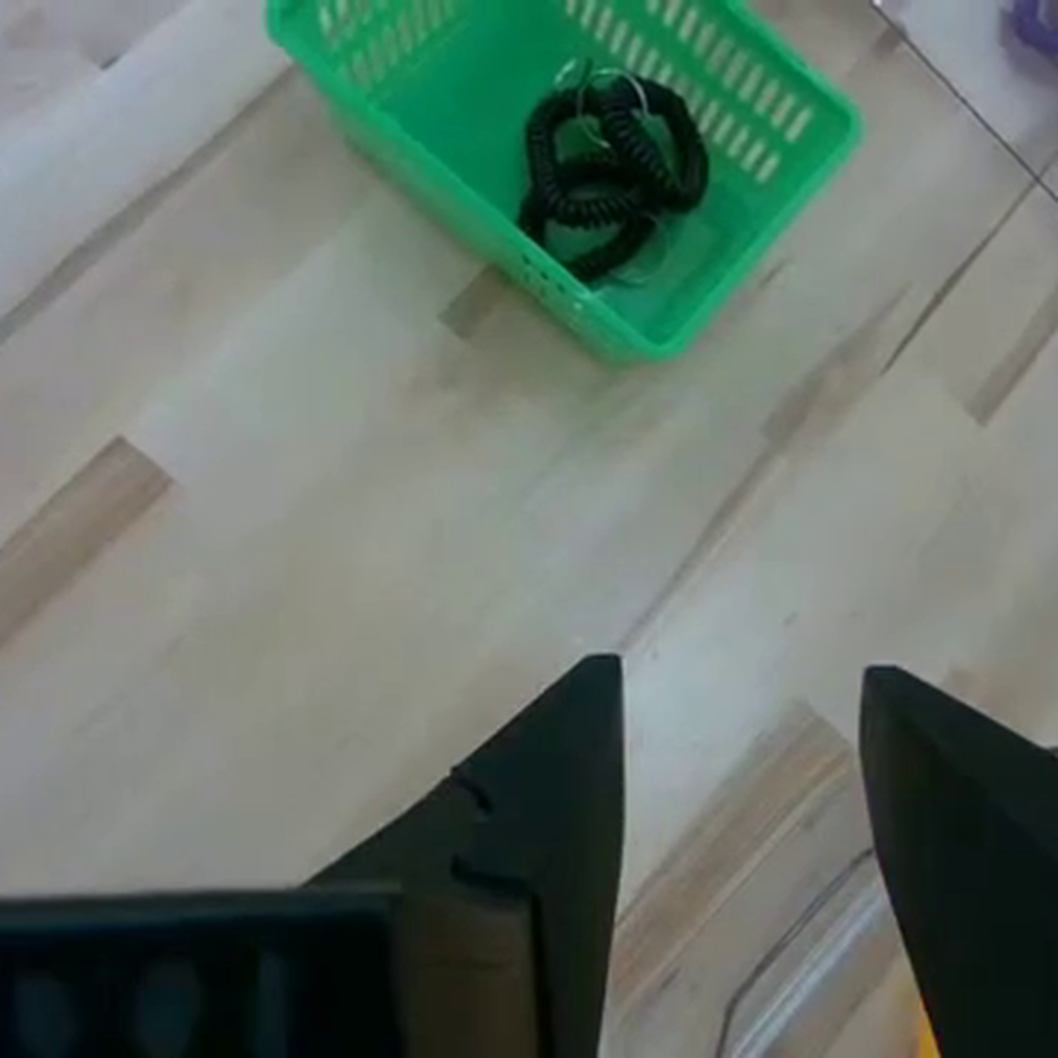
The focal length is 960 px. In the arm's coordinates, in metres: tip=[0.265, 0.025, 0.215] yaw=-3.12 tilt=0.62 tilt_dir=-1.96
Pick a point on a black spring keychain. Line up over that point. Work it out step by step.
Black spring keychain: pixel (612, 186)
Spot straight below the gripper: (513, 733)
Offset right in the image ≈ 0.025 m
Offset up in the image ≈ 0.193 m
Image right, in the arm's axes = (cos(yaw), sin(yaw)) = (cos(-3.12), sin(-3.12)) = (-1.000, -0.022)
Image up, in the arm's axes = (-sin(yaw), cos(yaw)) = (0.022, -1.000)
Move = offset right × image right + offset up × image up = 0.025 × (-1.000, -0.022) + 0.193 × (0.022, -1.000) = (-0.021, -0.194) m
New position = tip + move = (0.265, 0.025) + (-0.021, -0.194) = (0.244, -0.169) m
Length of the move = √((-0.021)² + (-0.194)²) = 0.195 m
Lined up already (within 0.02 m)? 0.195 ≥ 0.02, so no
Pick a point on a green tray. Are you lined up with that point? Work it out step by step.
Green tray: pixel (436, 72)
Spot straight below the gripper: (513, 733)
Offset right in the image ≈ -0.039 m
Offset up in the image ≈ 0.237 m
Image right, in the arm's axes = (cos(yaw), sin(yaw)) = (cos(-3.12), sin(-3.12)) = (-1.000, -0.022)
Image up, in the arm's axes = (-sin(yaw), cos(yaw)) = (0.022, -1.000)
Move = offset right × image right + offset up × image up = -0.039 × (-1.000, -0.022) + 0.237 × (0.022, -1.000) = (0.044, -0.236) m
New position = tip + move = (0.265, 0.025) + (0.044, -0.236) = (0.309, -0.211) m
Length of the move = √(0.044² + (-0.236)²) = 0.240 m
Lined up (within 0.02 m)? 0.240 ≥ 0.02, so no
